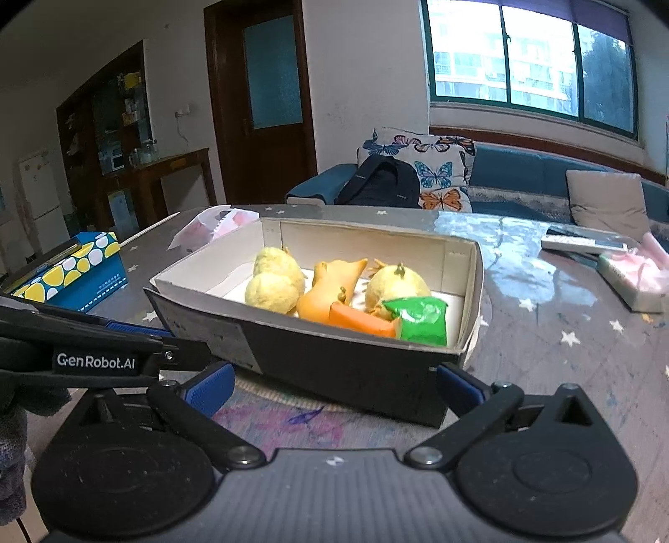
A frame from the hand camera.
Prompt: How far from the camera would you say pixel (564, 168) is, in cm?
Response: Approx. 143 cm

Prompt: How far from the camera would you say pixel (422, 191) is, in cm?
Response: Approx. 153 cm

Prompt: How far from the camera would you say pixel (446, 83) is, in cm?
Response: Approx. 206 cm

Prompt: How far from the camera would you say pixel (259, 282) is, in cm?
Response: Approx. 28 cm

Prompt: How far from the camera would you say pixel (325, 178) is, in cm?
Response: Approx. 158 cm

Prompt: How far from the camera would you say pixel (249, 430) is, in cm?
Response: Approx. 21 cm

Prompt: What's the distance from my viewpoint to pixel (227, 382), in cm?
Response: Approx. 12 cm

